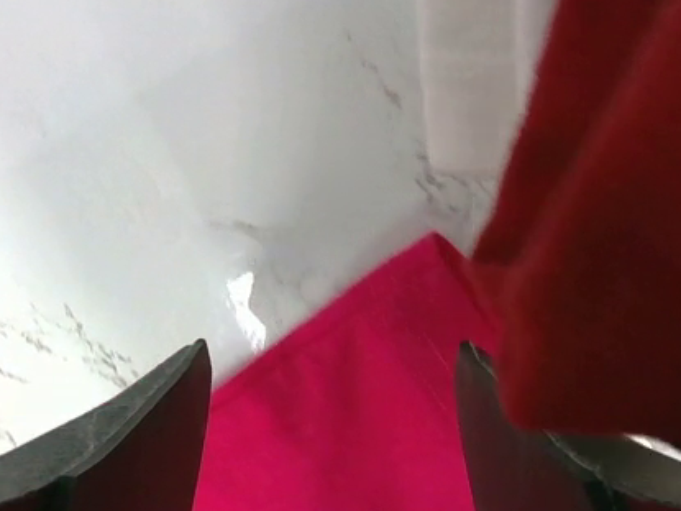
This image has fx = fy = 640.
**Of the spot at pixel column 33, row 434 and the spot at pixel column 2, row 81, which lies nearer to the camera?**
the spot at pixel column 2, row 81

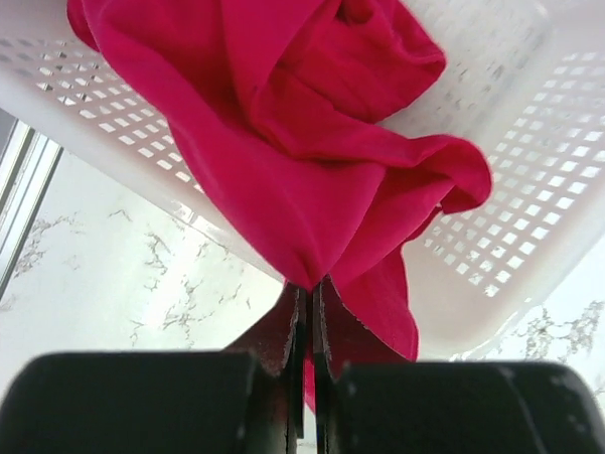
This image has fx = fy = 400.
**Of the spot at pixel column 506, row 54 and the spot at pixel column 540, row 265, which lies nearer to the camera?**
the spot at pixel column 540, row 265

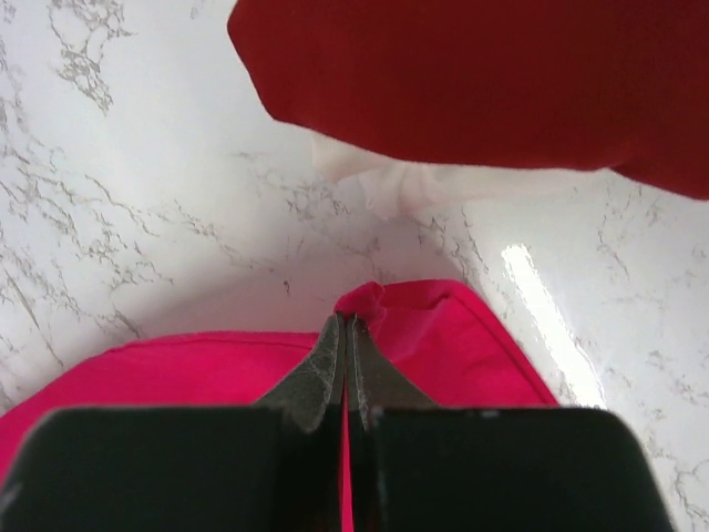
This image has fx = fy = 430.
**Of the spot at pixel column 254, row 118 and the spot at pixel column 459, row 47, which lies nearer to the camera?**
the spot at pixel column 459, row 47

